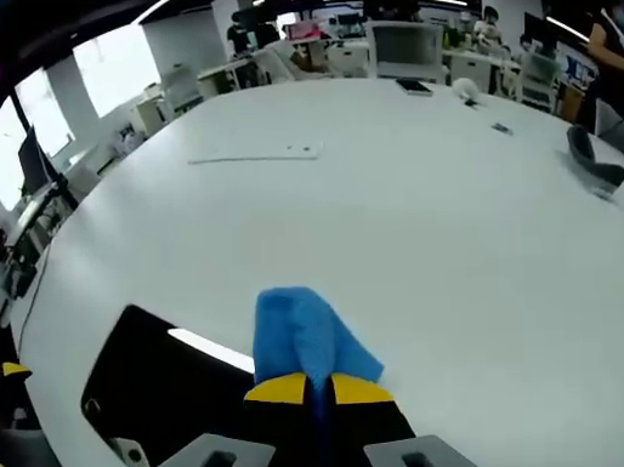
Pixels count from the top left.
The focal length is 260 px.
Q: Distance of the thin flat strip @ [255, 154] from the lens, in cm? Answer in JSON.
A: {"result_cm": 44.4}
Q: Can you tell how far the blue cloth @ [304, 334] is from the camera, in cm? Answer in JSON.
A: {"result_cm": 11.5}
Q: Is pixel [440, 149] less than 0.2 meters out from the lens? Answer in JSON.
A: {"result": false}
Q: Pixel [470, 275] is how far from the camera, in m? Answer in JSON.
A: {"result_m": 0.209}
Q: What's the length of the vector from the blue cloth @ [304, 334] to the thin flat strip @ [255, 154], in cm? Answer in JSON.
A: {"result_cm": 39.4}
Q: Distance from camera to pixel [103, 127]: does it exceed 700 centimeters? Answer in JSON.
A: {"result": false}
